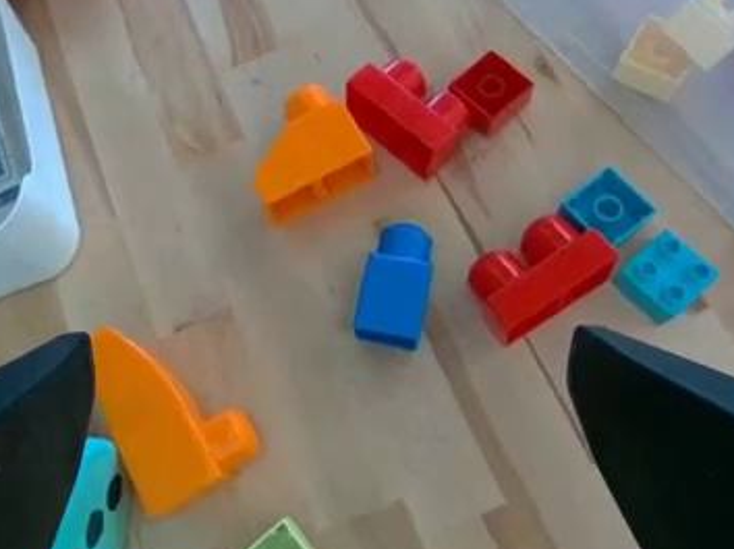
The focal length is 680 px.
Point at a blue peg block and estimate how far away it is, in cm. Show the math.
Position in the image: (608, 206)
Edge pixels: (583, 186), (633, 236)
Apparent size = sqrt((633 - 583)^2 + (236 - 186)^2) = 71 px
Real size ≈ 3.4 cm
Distance = focal length * real size / apparent size = 680 * 3.4 / 71 = 32.6 cm
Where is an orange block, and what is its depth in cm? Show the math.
Position in the image: (318, 164)
Edge pixels: (255, 174), (355, 124)
Apparent size = sqrt((355 - 255)^2 + (174 - 124)^2) = 112 px
Real size ≈ 5.9 cm
Distance = focal length * real size / apparent size = 680 * 5.9 / 112 = 35.8 cm
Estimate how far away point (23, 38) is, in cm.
41.1
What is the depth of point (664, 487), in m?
0.085
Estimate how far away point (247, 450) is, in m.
0.324
